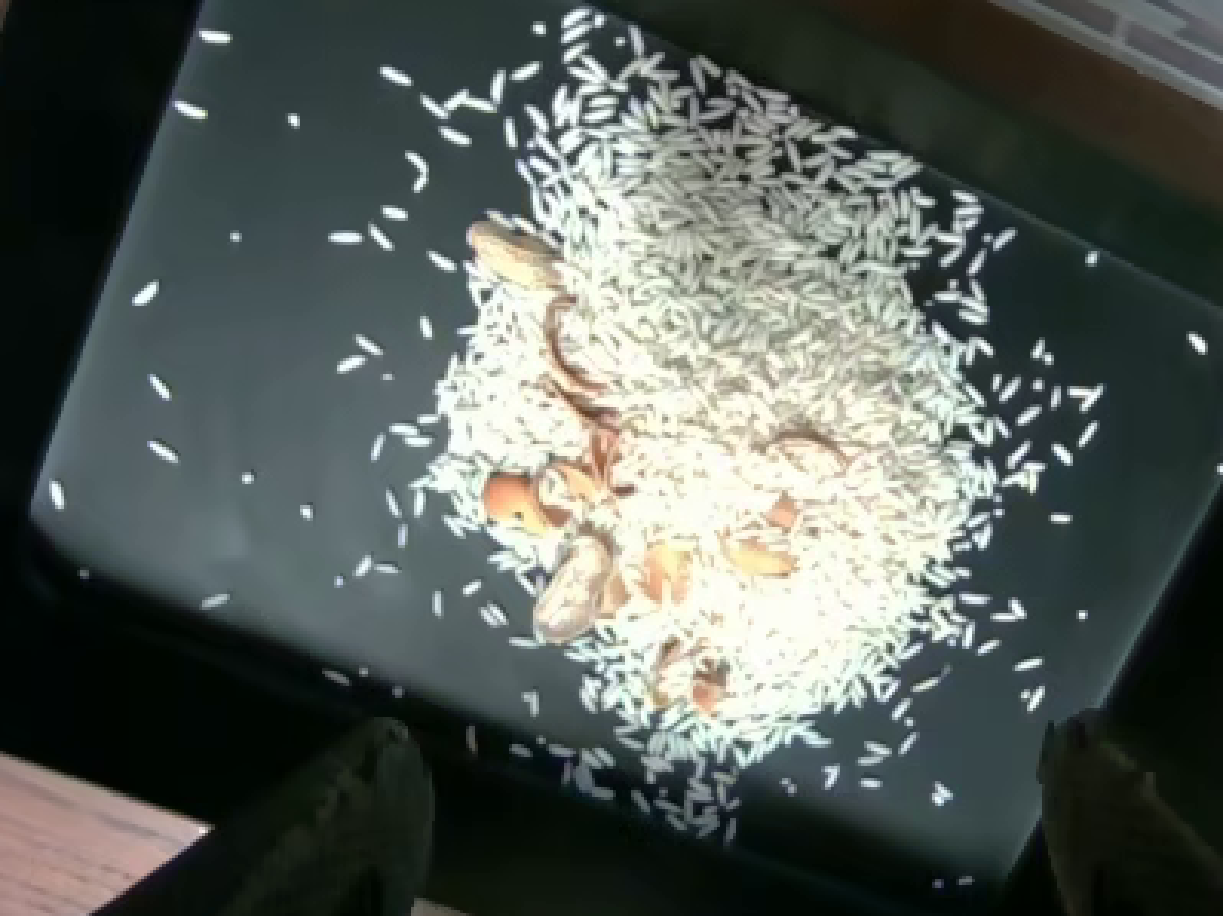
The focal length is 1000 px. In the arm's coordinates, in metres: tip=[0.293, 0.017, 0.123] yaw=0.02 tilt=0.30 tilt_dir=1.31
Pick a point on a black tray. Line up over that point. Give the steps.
Black tray: at (87, 687)
Going straight down, the gripper lands at: (672, 477)
Gap right in the image ≈ -0.124 m
Gap up in the image ≈ -0.042 m
Image right, in the arm's axes = (cos(yaw), sin(yaw)) = (cos(0.02), sin(0.02)) = (1.000, 0.020)
Image up, in the arm's axes = (-sin(yaw), cos(yaw)) = (-0.020, 1.000)
Move = gap right * image right + gap up * image up = -0.124 * (1.000, 0.020) + (-0.042) * (-0.020, 1.000) = (-0.123, -0.044) m
New position = tip + move = (0.293, 0.017) + (-0.123, -0.044) = (0.170, -0.027) m
Length of the move = sqrt((-0.123)^2 + (-0.044)^2) = 0.131 m
Already lined up (within 0.02 m)? 0.131 >= 0.02, so no
